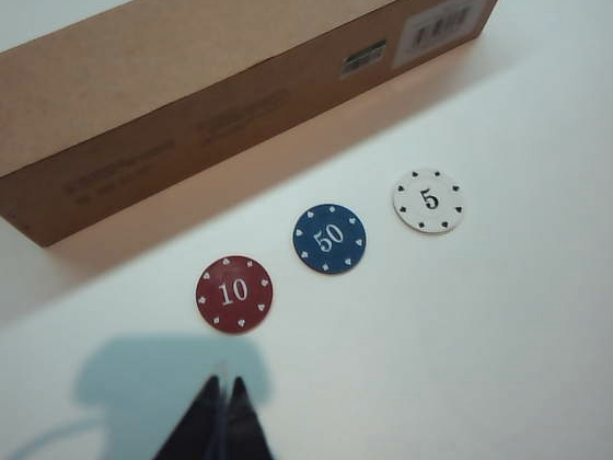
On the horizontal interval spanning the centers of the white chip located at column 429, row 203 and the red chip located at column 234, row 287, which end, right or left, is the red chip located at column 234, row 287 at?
left
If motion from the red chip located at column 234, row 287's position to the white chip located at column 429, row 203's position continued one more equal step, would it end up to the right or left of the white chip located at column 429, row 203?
right
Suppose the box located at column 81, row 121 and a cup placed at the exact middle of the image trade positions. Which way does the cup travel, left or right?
left
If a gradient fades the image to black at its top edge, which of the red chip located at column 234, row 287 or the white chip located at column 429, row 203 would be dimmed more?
the white chip
